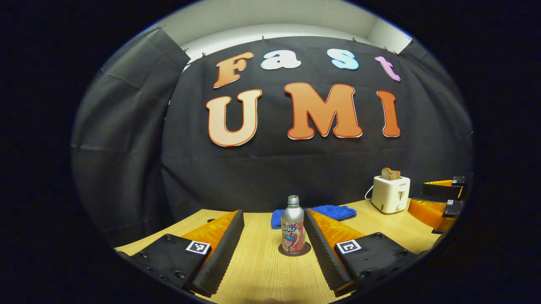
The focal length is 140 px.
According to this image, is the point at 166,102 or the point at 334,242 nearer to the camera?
the point at 334,242

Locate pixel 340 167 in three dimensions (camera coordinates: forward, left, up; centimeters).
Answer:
(55.2, -31.4, -7.1)

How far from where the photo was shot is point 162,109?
61.1 cm

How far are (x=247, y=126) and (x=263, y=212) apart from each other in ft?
1.586

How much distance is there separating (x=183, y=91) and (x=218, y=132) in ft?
1.608

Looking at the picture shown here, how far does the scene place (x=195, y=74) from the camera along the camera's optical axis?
723 mm

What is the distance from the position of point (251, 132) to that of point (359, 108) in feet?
1.804

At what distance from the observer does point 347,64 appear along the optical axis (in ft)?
1.747

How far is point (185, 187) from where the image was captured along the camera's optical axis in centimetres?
61.2

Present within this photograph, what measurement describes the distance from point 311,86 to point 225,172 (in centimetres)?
65.1

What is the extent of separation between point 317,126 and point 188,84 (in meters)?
0.900

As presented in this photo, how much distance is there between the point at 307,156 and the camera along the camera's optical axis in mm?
586

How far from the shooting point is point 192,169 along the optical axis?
0.624m

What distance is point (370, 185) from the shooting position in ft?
1.719

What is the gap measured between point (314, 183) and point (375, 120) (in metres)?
0.477

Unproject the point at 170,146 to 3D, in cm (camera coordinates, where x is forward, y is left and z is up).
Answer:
(61.9, 56.7, 4.8)

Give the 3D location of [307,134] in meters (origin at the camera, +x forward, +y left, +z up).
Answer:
(0.583, -0.163, 0.100)

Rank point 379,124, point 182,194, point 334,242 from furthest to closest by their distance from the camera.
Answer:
point 182,194
point 379,124
point 334,242

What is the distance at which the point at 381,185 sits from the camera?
442 mm

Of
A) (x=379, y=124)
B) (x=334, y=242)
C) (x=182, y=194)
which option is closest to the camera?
(x=334, y=242)

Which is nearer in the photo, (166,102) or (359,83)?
(359,83)

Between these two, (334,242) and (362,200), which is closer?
(334,242)

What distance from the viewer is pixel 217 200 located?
0.620 meters
